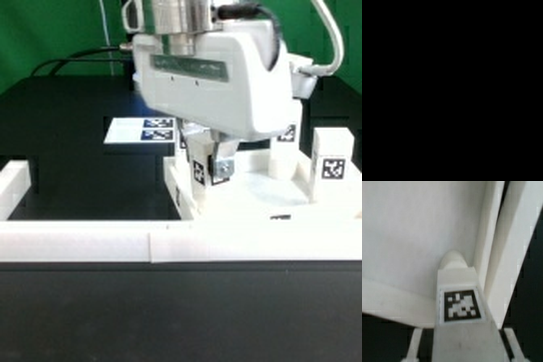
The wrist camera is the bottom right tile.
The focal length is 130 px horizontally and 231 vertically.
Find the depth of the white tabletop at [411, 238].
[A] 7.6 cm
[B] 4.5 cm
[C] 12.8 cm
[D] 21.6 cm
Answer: C
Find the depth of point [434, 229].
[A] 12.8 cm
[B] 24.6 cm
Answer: A
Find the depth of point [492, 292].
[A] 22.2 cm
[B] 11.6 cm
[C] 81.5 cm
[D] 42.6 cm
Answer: B
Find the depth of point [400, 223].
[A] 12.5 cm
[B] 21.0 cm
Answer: A
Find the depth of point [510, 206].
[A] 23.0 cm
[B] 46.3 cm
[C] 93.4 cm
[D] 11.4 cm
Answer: D
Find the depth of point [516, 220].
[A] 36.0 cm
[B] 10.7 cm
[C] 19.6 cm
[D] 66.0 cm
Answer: B
